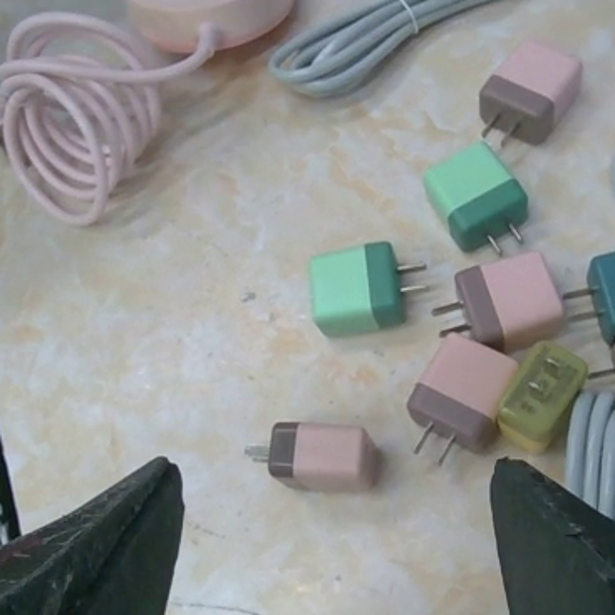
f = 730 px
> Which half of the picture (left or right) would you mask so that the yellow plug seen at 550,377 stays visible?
left
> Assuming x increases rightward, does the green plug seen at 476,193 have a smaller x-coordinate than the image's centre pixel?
no
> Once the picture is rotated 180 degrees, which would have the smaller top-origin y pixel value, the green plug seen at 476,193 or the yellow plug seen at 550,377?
the yellow plug
